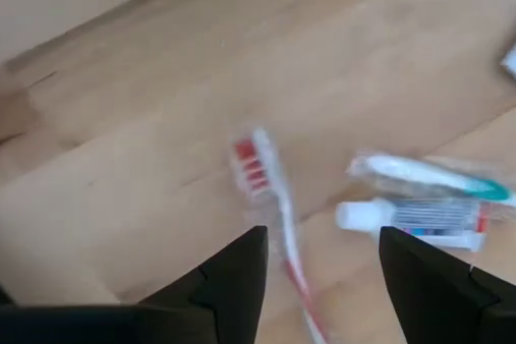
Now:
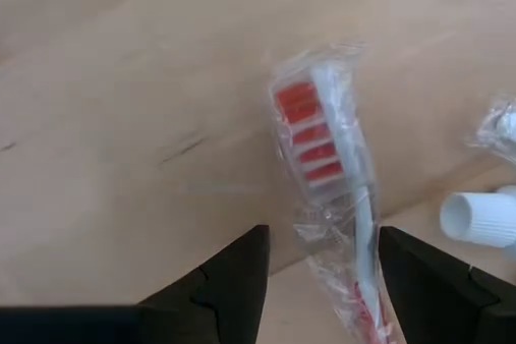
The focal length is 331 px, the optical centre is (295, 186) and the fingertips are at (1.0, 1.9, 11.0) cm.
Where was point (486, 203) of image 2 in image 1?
[357, 207]
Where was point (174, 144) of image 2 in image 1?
[182, 178]
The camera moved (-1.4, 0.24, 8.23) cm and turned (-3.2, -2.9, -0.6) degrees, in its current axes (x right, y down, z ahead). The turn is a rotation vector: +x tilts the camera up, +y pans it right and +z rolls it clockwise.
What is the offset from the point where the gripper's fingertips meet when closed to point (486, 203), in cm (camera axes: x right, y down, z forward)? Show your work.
In image 1: (357, 207)
Lens distortion: small
With the camera's turn undone = (357, 207) rotated by (3.2, 2.9, 0.6) degrees = (374, 189)
Shift in x = 374 − 486 = -112 px
Pixels from centre = 374 − 295 = 79 px
Depth = (focal length × move right − pixels from centre × move ahead) / shift = (331 × (-1.4) − 79 × 8.23) / (-112) = (-463.4 − 650.17) / (-112) = -1113.57 / (-112) = 9.9 cm
Right of the camera = (x − centre x) × depth / focal length = (486 − 295) × 9.9 / 331 = 5.7 cm
Down from the camera = (y − centre y) × depth / focal length = (203 − 186) × 9.9 / 331 = 0.5 cm
From the fingertips = (right, down, depth) − fingertips = (5.7, 0.5, 9.9) − (1.0, 1.9, 11.0) = (4.7, -1.4, -1.1) cm
Between the fingers? maybe
